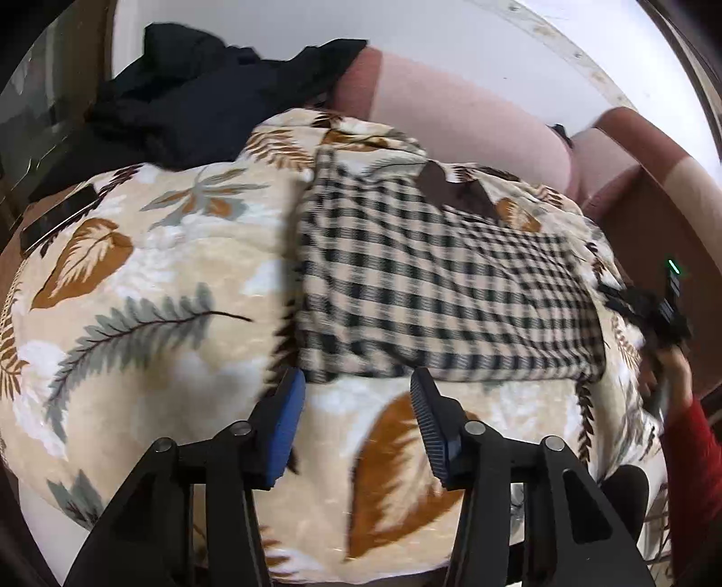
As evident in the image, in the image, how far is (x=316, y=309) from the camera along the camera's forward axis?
0.21 metres

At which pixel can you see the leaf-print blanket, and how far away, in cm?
[149,280], 21.5 cm

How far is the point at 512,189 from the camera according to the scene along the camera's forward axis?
580 mm

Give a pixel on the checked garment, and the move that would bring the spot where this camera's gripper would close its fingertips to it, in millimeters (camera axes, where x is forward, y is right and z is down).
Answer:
(433, 289), offset (132, 72, -49)

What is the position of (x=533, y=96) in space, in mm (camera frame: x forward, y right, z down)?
(640, 622, -744)

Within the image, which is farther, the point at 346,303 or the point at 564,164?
the point at 564,164

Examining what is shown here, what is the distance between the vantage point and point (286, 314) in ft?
0.80

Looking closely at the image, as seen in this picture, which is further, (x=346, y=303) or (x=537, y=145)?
(x=537, y=145)

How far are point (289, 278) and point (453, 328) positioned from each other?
164mm

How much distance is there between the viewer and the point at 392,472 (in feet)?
0.62

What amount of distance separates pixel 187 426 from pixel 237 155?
1.290 feet

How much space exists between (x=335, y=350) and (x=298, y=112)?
0.48m

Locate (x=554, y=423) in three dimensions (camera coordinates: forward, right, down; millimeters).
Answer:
(249, 232, 142)

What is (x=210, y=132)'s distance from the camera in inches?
12.64

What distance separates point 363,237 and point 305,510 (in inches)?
9.36

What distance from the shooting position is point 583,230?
0.59m

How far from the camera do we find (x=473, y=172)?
0.59 meters

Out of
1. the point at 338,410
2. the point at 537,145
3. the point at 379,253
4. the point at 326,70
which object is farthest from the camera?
the point at 537,145

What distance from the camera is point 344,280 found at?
9.12 inches
